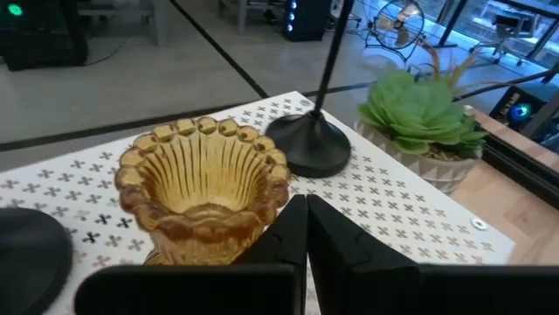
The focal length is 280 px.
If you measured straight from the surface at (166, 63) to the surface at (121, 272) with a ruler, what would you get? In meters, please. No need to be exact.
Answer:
2.7
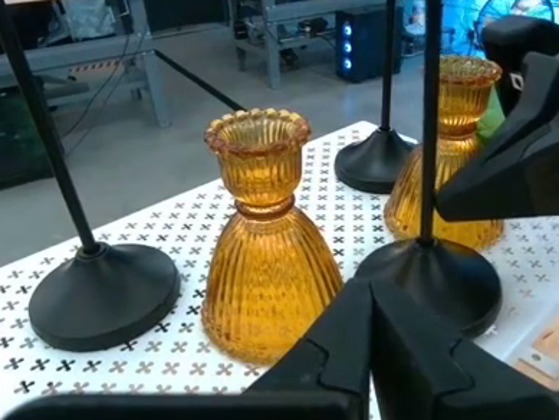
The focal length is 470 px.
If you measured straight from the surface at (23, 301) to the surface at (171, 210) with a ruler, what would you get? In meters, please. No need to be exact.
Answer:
0.1
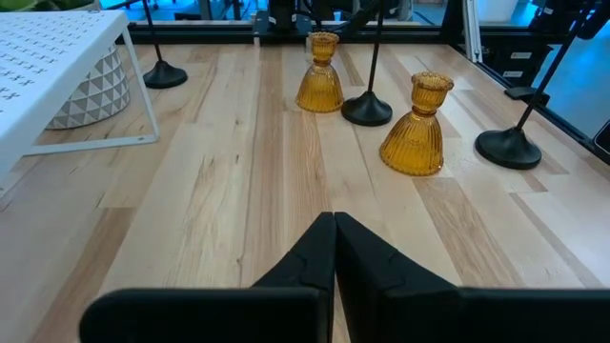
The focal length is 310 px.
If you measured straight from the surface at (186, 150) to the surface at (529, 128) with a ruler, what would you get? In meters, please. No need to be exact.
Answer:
0.5
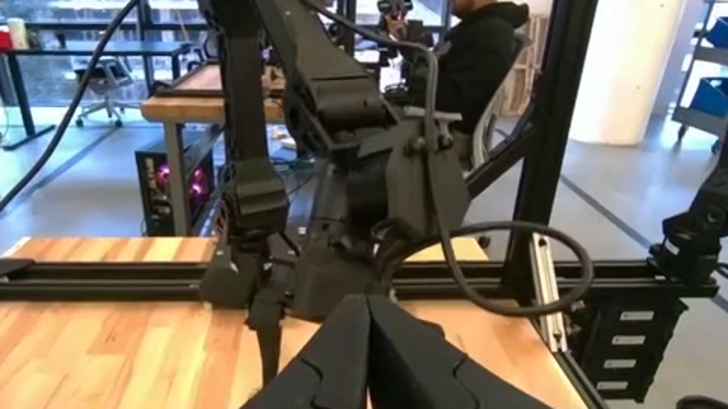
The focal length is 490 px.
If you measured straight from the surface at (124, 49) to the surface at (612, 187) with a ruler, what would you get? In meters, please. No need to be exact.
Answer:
3.8
